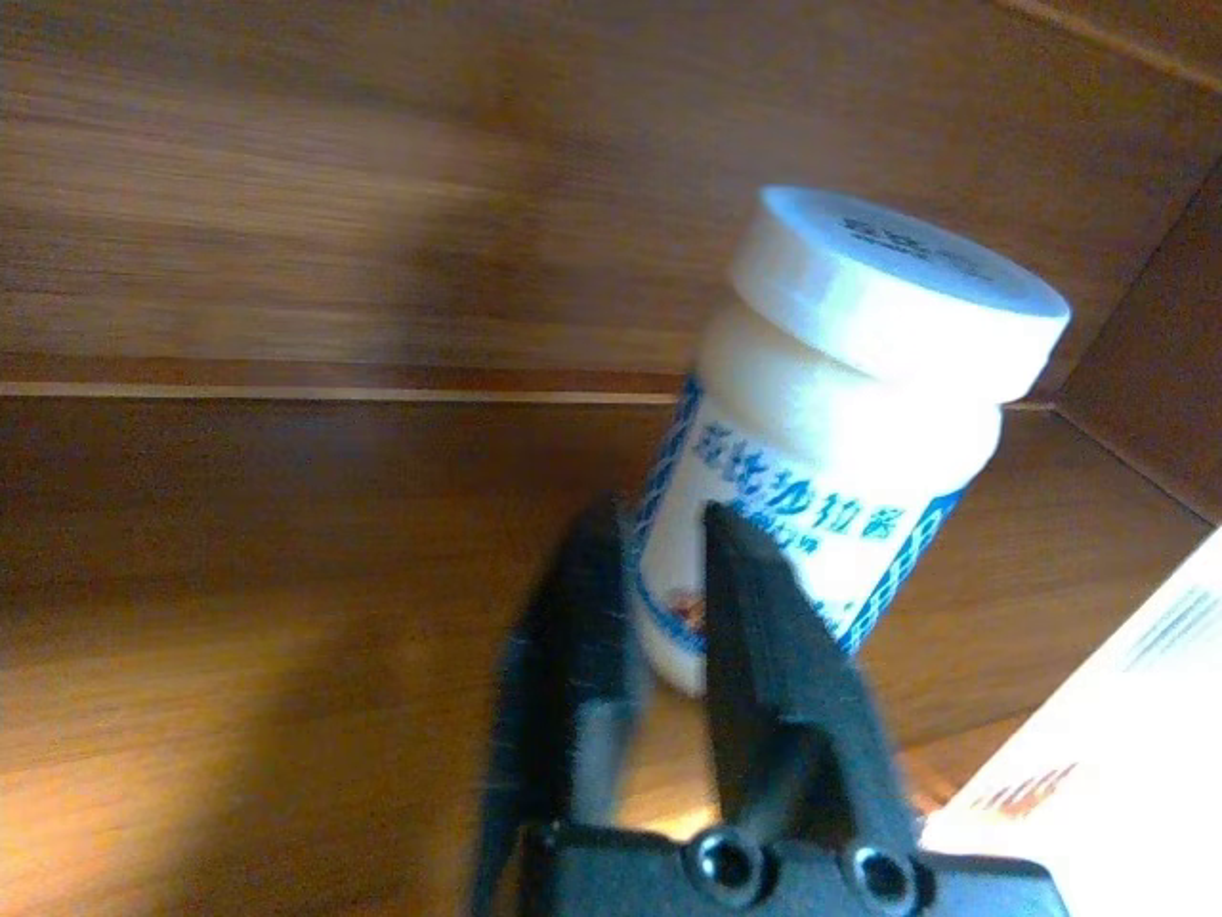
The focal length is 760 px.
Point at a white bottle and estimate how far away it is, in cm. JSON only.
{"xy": [837, 415], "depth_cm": 12.1}
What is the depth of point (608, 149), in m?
0.221
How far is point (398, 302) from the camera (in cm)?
22.5
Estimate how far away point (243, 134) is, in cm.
18.2
